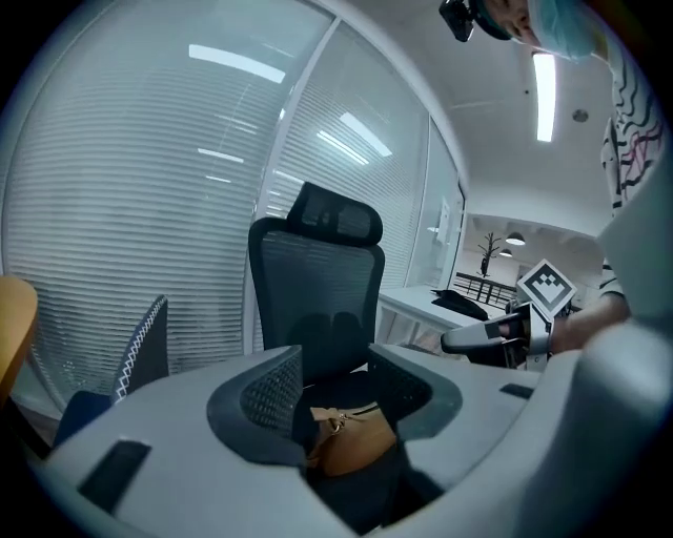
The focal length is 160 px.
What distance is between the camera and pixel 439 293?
42.32 inches

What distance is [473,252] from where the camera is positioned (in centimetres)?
250.8

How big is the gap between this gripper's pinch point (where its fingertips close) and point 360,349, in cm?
55.3

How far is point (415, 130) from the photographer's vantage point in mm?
901

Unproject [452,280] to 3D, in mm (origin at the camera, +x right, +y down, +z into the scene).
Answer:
(2042, 200, 2429)

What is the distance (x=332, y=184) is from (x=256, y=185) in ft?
0.978

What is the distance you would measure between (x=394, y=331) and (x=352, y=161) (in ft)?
4.324

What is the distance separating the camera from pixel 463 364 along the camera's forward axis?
6.4cm

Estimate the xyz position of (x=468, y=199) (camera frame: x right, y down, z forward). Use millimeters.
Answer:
(2494, -1321, 2351)

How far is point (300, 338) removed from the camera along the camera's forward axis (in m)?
0.440

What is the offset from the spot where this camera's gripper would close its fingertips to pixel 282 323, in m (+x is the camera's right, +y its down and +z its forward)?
(-0.158, 0.097, 0.303)

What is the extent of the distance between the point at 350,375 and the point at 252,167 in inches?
33.67

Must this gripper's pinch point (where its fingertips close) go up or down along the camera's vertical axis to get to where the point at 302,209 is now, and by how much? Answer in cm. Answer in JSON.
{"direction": "up", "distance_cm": 21.8}

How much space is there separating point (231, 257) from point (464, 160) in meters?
3.304

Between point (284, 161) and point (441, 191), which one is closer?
point (284, 161)

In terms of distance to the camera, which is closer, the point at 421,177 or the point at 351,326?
the point at 351,326

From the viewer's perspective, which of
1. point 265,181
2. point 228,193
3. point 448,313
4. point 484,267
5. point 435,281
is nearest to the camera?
point 228,193

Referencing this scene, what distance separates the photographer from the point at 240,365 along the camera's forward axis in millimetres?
73

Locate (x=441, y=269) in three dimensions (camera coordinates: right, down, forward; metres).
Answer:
(1.332, 0.011, 1.812)

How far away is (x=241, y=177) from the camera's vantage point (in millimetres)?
404

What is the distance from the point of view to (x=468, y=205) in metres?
2.385

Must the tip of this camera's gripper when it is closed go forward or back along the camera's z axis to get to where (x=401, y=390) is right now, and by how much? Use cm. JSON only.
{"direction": "back", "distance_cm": 3.6}

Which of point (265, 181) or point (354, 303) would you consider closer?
point (265, 181)

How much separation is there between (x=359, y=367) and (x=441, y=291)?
2.791 ft

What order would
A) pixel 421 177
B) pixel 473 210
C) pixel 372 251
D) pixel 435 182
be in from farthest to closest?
pixel 473 210
pixel 435 182
pixel 421 177
pixel 372 251

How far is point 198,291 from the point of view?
399 mm

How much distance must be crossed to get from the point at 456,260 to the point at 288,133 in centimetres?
297.6
